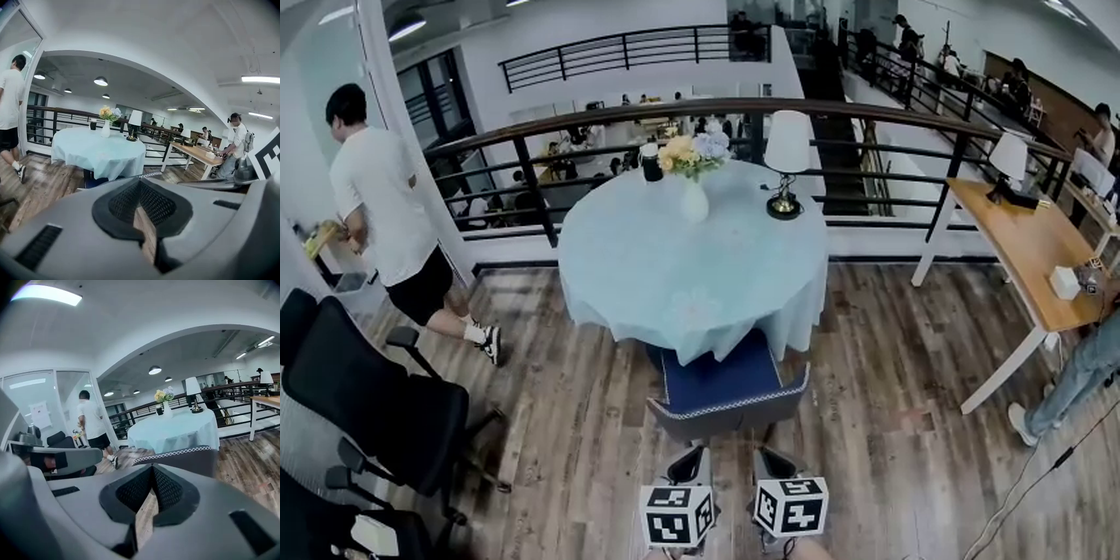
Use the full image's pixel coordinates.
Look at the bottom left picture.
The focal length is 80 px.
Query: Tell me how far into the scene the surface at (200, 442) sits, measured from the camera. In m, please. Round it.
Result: Looks like 0.46 meters.
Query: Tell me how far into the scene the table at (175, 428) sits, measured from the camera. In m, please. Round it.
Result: Looks like 0.58 meters.
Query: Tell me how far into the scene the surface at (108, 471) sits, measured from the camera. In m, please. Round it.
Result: Looks like 1.53 meters.
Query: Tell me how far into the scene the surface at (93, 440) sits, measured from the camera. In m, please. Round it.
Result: Looks like 1.70 meters.
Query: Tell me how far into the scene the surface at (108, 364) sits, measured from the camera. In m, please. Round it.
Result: Looks like 1.84 meters.
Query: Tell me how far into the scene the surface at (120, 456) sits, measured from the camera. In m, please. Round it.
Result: Looks like 1.95 meters.
